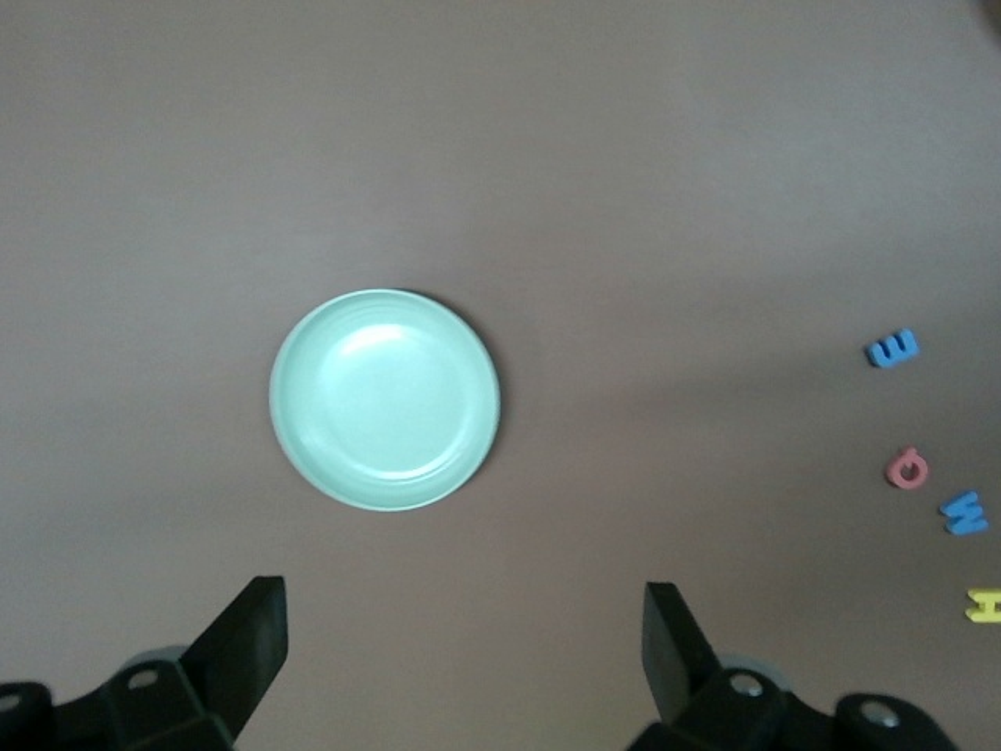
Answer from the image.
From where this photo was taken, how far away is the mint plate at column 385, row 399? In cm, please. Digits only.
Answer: 55.5
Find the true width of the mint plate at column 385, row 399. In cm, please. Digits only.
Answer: 20.4
